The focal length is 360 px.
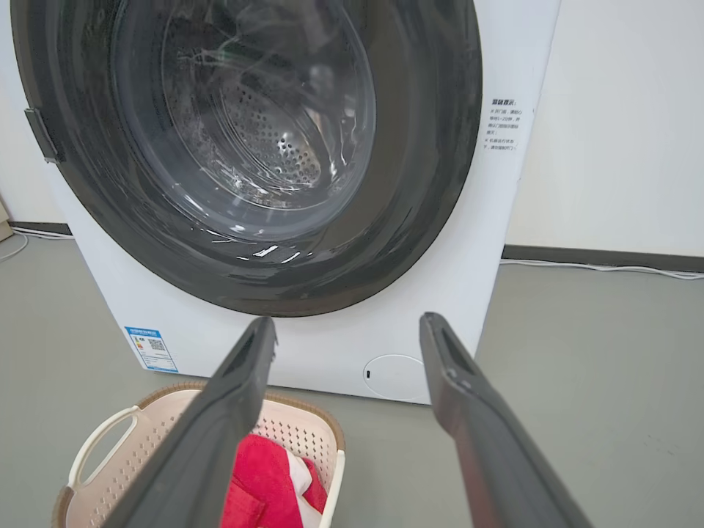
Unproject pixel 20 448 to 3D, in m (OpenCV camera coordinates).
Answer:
(-0.550, 0.306, 0.560)

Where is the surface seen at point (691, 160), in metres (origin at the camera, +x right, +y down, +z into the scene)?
(0.697, -0.214, 0.738)

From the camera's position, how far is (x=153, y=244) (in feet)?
1.515

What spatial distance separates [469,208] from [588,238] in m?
0.664

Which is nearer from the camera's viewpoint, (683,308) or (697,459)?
(697,459)

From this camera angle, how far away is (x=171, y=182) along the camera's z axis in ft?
1.463

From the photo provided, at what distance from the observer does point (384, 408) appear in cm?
59.1

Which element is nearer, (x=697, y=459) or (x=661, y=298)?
(x=697, y=459)

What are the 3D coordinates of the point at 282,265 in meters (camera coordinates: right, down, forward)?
(-0.086, 0.002, 0.446)

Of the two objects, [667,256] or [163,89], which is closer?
[163,89]

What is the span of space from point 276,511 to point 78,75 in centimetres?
53.1

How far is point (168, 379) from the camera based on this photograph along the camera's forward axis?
66.4cm

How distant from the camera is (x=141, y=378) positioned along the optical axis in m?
0.669

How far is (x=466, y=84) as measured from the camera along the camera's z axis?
296 mm

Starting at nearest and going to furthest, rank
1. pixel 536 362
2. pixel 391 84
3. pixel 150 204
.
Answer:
pixel 391 84 → pixel 150 204 → pixel 536 362

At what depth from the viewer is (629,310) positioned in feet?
2.467

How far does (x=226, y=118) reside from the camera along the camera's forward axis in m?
0.416

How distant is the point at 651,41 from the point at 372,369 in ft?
2.475

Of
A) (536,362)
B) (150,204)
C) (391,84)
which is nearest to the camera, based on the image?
(391,84)

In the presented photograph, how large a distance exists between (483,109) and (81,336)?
0.901 metres

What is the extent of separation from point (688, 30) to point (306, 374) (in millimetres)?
885

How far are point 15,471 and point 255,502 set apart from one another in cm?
44.0

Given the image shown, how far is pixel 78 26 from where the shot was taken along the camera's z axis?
0.337 metres
